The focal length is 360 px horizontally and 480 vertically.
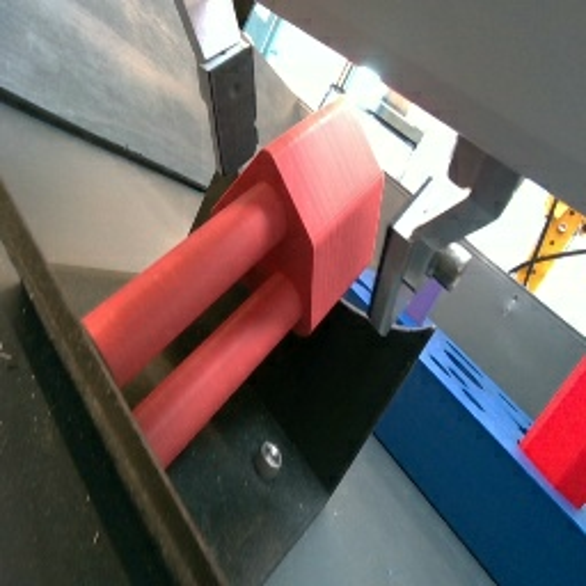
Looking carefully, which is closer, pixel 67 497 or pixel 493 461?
pixel 67 497

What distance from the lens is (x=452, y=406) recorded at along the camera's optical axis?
0.217 meters

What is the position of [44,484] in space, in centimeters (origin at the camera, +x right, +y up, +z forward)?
(-6.3, -3.7, 9.2)

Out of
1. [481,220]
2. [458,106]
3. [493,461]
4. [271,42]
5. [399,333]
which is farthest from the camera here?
[271,42]

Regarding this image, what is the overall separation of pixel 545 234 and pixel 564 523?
1.395 feet

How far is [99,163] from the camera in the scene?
0.881ft

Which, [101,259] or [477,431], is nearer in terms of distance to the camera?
[101,259]

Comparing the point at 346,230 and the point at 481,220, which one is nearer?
the point at 481,220

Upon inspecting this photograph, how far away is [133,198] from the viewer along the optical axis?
262mm

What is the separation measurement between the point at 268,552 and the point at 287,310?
0.059 metres

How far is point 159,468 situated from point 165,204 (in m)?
0.254

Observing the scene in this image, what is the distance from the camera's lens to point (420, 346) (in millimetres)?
137

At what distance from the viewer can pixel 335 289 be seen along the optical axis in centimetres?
13.6

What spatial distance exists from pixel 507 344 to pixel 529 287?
0.095 meters

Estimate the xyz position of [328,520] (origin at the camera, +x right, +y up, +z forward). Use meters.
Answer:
(0.018, -0.073, 0.151)

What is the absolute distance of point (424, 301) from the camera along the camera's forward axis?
327mm

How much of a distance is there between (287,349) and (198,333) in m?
0.044

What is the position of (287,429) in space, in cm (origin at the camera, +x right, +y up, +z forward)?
(0.0, -4.6, 16.0)

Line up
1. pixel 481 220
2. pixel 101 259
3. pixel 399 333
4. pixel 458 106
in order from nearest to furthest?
pixel 458 106
pixel 481 220
pixel 399 333
pixel 101 259

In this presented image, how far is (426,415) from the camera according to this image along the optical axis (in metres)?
0.224

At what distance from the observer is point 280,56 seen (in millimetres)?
4043

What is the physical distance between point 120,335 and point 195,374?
0.027 m

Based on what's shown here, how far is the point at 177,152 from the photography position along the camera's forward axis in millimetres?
364
